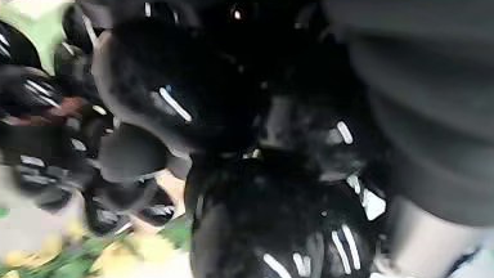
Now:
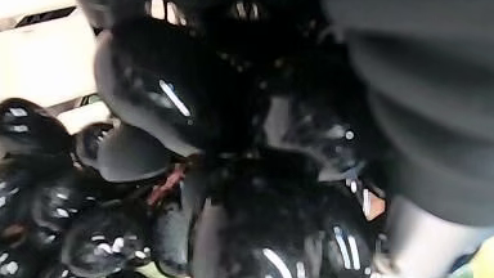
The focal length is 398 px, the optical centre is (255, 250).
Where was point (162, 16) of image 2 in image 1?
moved
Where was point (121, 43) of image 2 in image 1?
on the gripper
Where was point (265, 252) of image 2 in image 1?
moved
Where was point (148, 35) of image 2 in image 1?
on the gripper
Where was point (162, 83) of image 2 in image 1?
moved
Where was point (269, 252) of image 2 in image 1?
moved
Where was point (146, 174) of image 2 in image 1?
on the gripper
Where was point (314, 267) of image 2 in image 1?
on the gripper
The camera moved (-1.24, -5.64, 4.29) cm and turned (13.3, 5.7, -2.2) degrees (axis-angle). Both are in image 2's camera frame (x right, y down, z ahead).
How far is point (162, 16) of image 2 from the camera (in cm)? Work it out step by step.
In image 1: it moved, so can't triangulate
Estimated depth ≈ 8.4 cm
